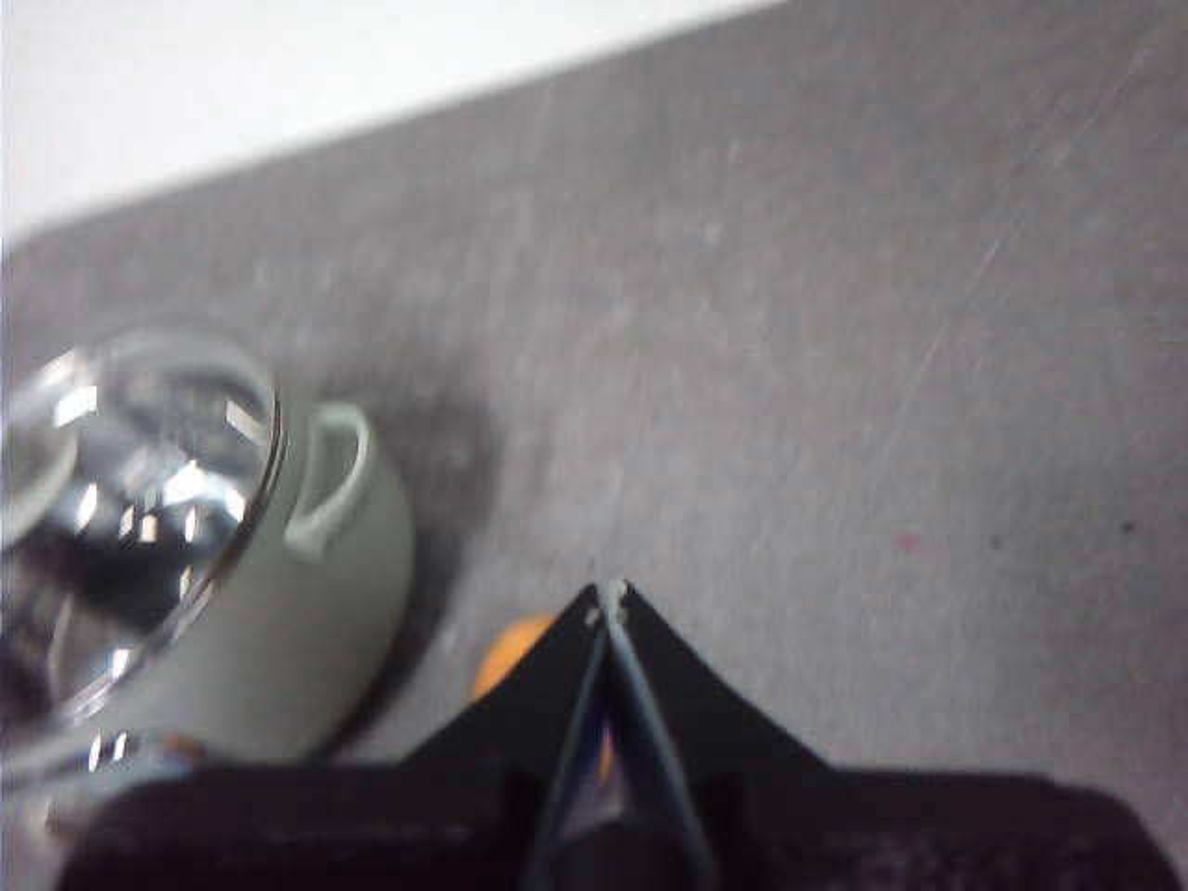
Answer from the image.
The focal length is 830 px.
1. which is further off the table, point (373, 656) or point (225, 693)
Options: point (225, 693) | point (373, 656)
point (225, 693)
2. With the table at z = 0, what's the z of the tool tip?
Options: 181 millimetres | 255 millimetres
255 millimetres
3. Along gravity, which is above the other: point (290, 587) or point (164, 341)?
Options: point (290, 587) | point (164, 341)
point (164, 341)
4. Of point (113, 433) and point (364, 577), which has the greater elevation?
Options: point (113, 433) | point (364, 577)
point (113, 433)
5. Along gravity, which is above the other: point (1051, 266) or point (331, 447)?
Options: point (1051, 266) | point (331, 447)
point (331, 447)
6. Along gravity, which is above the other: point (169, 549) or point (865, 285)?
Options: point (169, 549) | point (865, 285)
point (169, 549)
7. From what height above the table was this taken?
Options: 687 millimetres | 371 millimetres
371 millimetres
